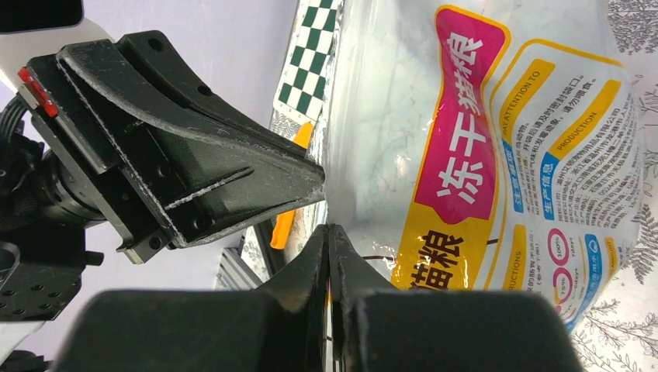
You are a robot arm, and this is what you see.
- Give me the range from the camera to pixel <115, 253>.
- Around 67.8 centimeters
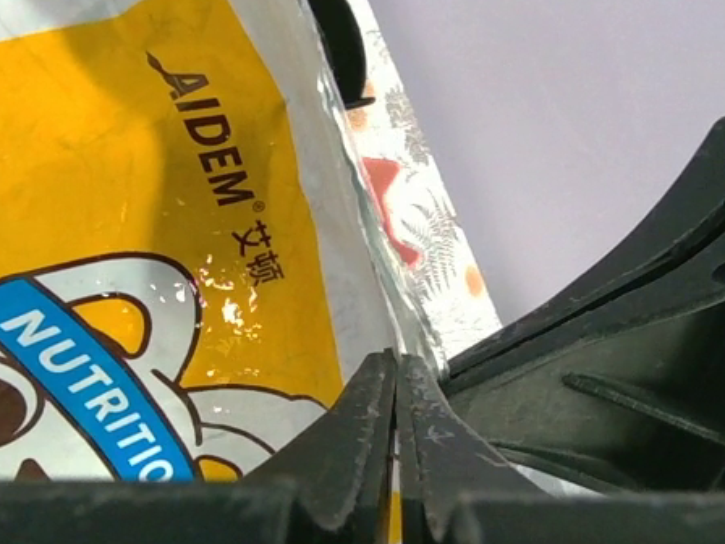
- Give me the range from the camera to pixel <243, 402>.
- Around 16.9 centimeters
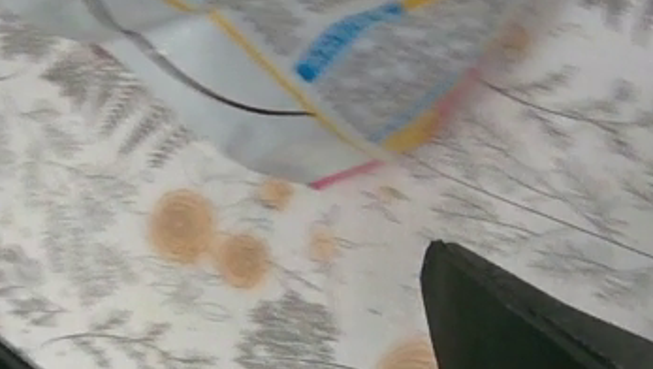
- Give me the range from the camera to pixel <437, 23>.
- Around 26.7 centimeters
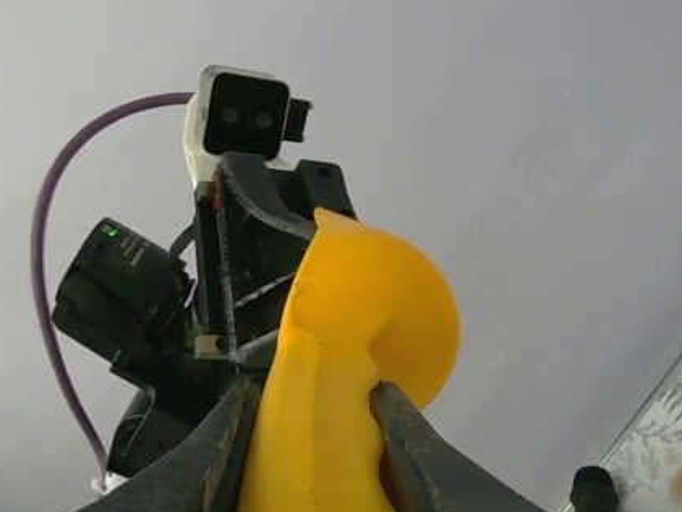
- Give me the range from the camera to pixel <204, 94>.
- Around 36.0 centimeters
